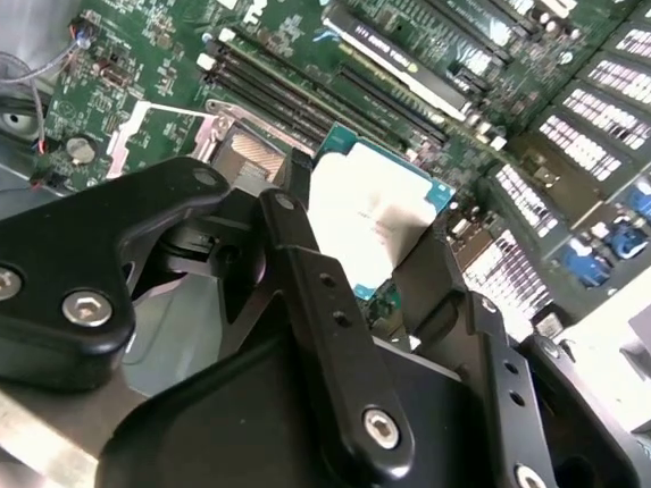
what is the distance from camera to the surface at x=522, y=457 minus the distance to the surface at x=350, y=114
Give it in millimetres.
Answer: -232 mm
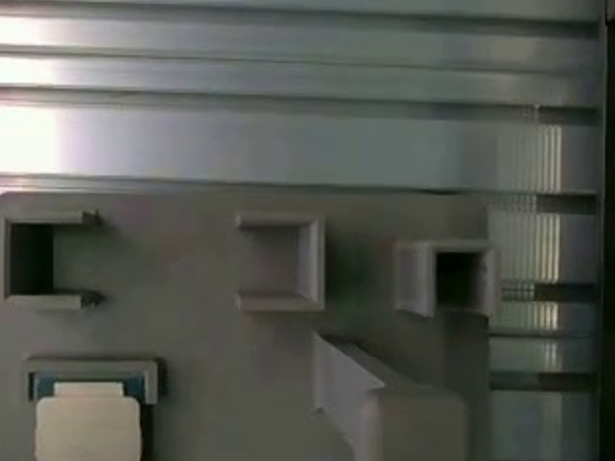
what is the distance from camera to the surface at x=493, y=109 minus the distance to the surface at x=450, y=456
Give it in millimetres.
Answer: 155 mm
